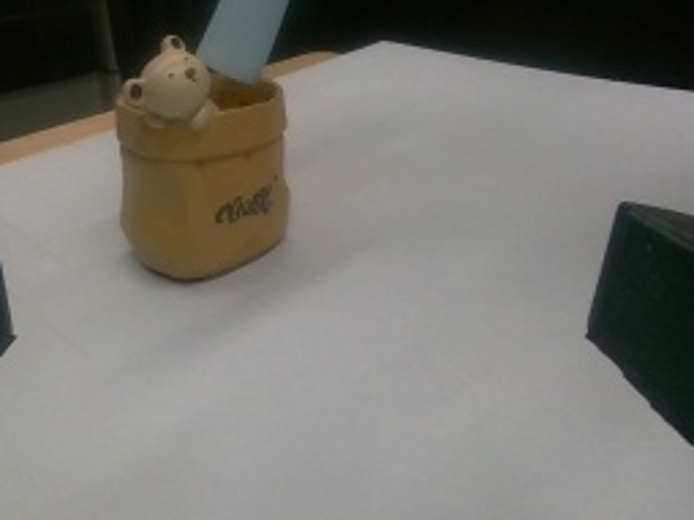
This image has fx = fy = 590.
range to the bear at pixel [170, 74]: 0.319 metres
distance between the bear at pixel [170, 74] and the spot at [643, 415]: 0.306 metres
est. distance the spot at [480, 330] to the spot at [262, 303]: 0.135 metres
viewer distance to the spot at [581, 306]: 0.394 metres
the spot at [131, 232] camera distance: 0.384 metres
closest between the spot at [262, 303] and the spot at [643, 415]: the spot at [643, 415]
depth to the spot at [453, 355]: 0.347 metres
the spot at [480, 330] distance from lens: 0.368 metres
